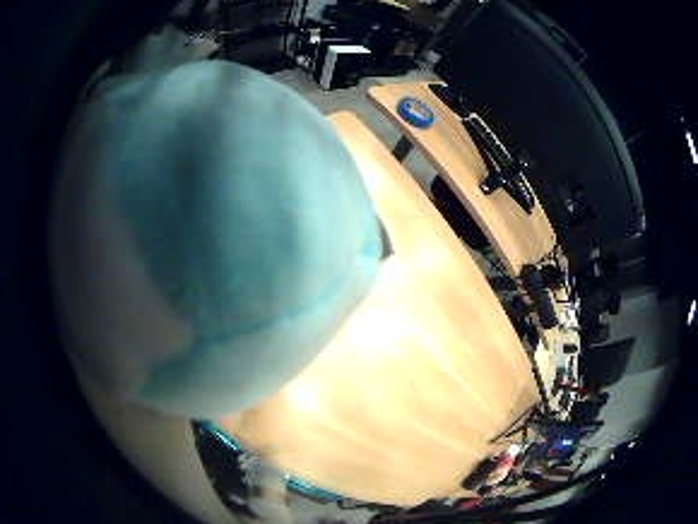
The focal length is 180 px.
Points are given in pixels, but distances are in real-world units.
Query: How far is pixel x=369, y=354 to pixel x=480, y=376? Tell me briefly.
Result: About 37.0 centimeters.
Query: I need to know which is nearer the camera, pixel x=412, y=78 or pixel x=369, y=354. Tell me briefly.
Result: Pixel x=369, y=354 sits closer.
Query: For this image, determine the depth of pixel x=434, y=243. Tell me briefly.
Result: I'd say 42.2 centimeters.
Query: Tell me if pixel x=480, y=376 is beyond 29 centimeters from the camera.
Result: yes
Query: Give me the depth of pixel x=393, y=159. Tell me briefly.
Result: Its depth is about 43.6 centimeters.
